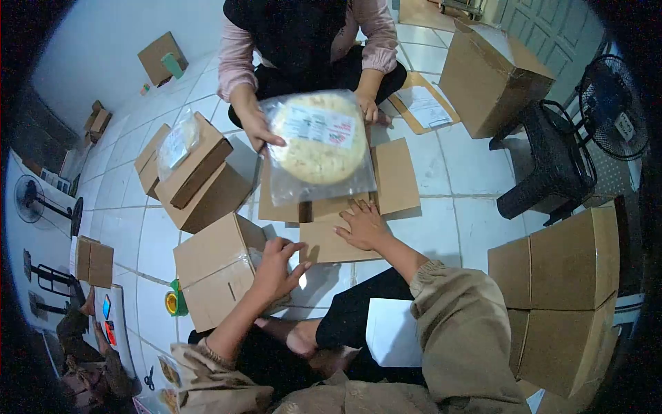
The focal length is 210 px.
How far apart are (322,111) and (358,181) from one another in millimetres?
166

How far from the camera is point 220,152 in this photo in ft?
1.551

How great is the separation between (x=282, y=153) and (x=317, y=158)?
7.1 cm

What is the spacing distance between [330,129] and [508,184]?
25.54 inches

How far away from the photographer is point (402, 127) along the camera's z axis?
673 mm

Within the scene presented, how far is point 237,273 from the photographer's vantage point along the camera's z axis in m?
0.400

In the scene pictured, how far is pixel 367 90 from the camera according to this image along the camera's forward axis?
1.658 feet

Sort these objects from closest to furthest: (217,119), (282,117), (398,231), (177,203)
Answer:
(282,117) → (177,203) → (398,231) → (217,119)

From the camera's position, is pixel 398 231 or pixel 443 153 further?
pixel 443 153

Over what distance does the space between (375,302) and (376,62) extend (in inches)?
22.64

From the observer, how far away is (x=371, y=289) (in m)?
0.430

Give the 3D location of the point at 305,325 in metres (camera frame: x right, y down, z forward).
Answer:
(-0.065, 0.296, 0.462)

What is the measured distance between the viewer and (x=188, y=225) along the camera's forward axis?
0.468 metres

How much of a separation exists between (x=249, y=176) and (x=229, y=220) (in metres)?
0.265

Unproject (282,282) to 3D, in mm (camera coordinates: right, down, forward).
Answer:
(-80, 125, 324)

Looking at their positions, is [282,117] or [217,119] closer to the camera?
[282,117]

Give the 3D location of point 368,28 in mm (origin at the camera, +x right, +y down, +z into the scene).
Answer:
(98, -482, 424)

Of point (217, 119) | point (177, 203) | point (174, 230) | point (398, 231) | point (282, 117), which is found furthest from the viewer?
point (217, 119)

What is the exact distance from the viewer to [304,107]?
394 mm

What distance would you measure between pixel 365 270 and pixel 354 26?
27.19 inches

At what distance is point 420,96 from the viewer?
2.334ft

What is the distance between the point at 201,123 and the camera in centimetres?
47.7
